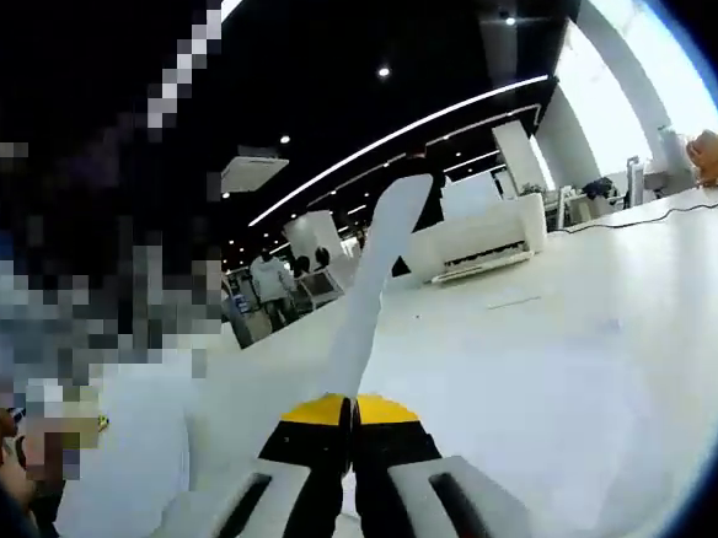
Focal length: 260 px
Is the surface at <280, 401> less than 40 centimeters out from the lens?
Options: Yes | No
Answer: Yes
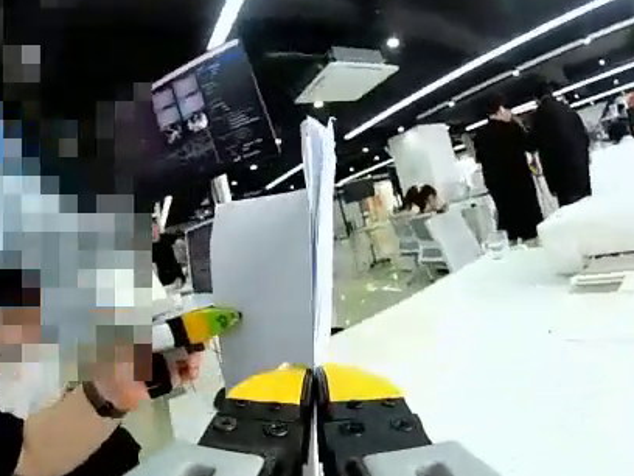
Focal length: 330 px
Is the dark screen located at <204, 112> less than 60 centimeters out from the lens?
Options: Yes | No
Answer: No
